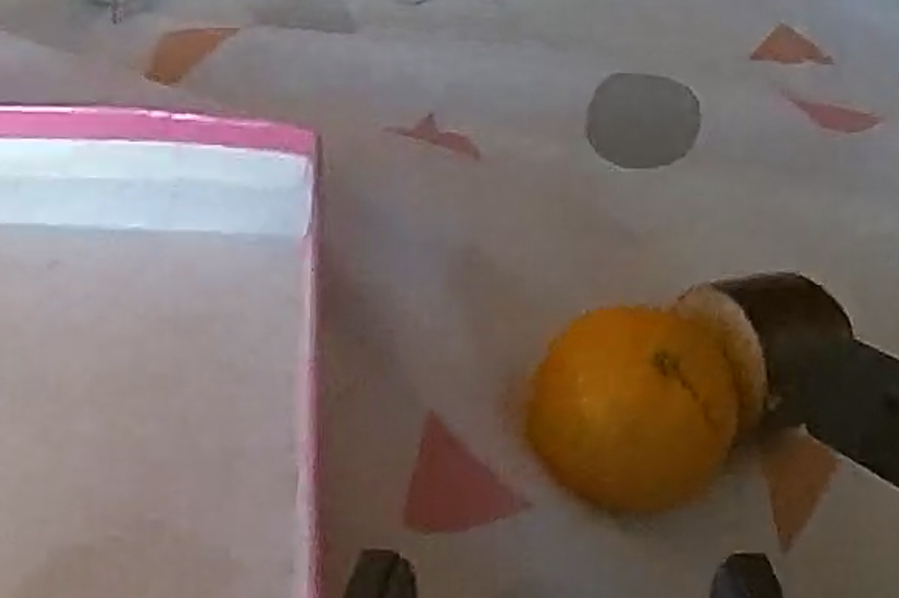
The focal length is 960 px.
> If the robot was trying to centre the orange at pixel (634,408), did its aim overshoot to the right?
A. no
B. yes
A.
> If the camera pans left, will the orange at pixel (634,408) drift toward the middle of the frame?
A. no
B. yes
A.
